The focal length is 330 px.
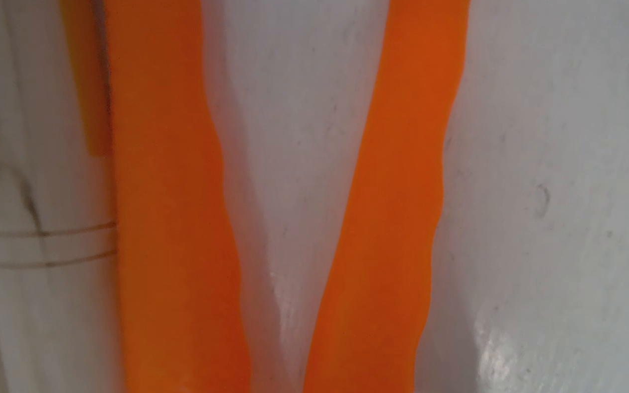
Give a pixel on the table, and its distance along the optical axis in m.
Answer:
(617, 176), 0.080 m

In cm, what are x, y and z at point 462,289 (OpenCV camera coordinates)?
(4.3, 2.5, 9.0)

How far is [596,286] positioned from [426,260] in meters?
0.053

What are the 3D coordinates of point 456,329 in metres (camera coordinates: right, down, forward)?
(0.043, 0.037, 0.092)

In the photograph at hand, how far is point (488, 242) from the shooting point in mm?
87

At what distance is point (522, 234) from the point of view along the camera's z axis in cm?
8.6

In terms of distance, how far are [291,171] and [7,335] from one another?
0.070 meters

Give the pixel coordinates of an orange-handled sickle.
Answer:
(390, 227)

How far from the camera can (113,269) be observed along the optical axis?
85 millimetres

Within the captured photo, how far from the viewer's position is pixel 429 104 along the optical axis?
0.250ft

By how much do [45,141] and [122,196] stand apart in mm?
16

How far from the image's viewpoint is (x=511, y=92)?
80 mm

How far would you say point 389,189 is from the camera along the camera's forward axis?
79 millimetres

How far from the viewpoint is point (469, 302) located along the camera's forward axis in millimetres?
91

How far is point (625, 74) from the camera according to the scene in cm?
7.6

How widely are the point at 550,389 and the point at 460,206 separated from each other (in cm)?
6.4
